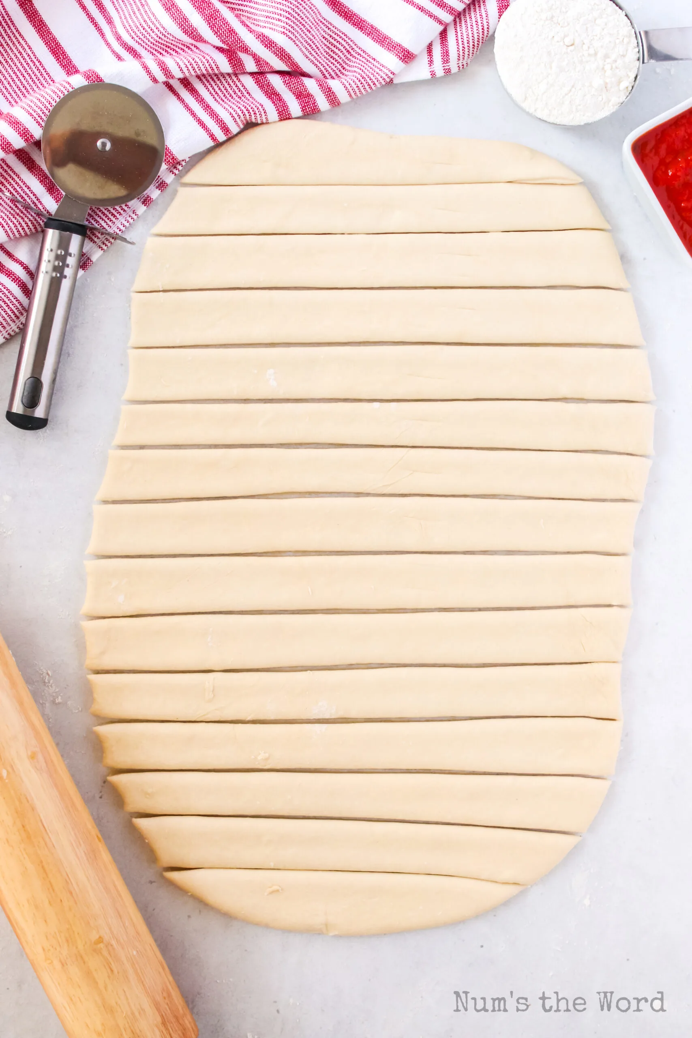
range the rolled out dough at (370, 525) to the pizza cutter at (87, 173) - 10 inches
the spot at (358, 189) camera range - 21 inches
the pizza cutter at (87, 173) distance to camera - 20 inches
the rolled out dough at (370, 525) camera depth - 21 inches
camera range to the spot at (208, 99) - 21 inches
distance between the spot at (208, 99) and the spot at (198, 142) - 1 inch
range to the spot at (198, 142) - 21 inches
